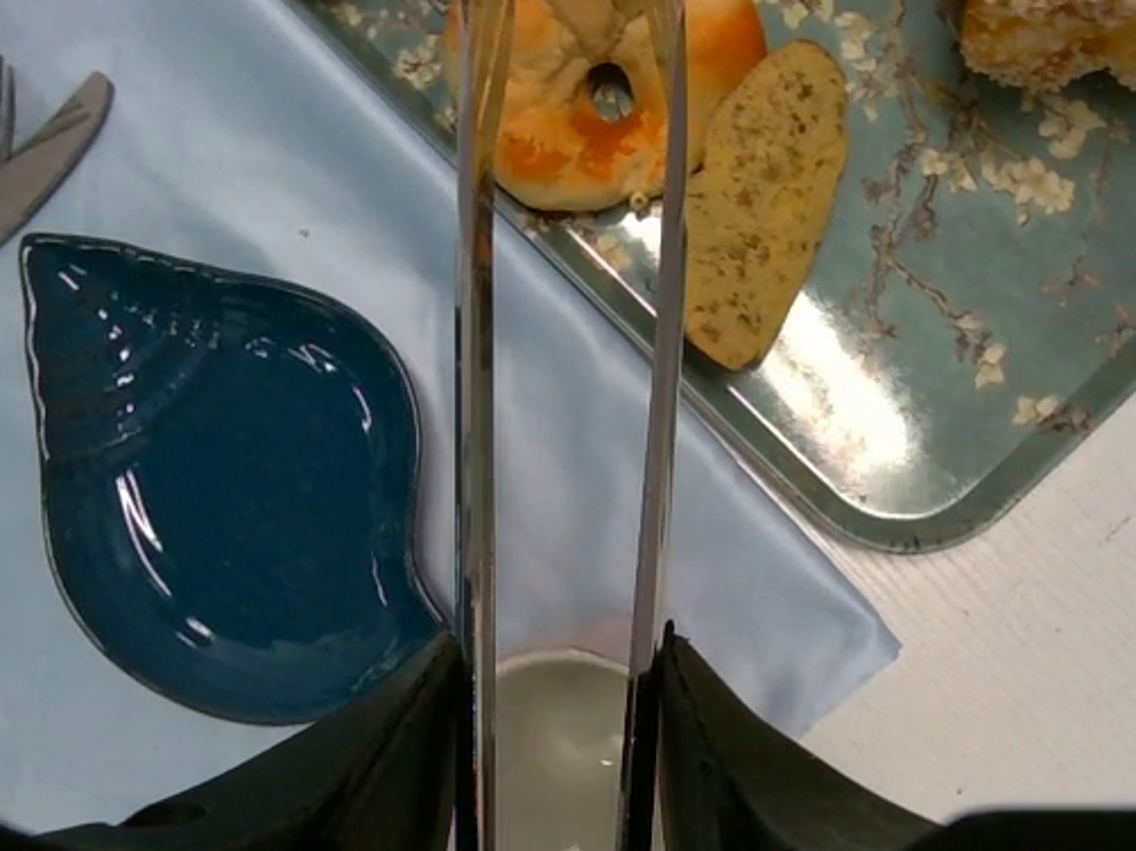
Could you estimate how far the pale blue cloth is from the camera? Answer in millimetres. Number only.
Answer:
344
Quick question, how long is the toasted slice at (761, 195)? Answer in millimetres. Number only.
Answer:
108
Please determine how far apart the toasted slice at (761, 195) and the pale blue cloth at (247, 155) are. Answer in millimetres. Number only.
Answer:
202
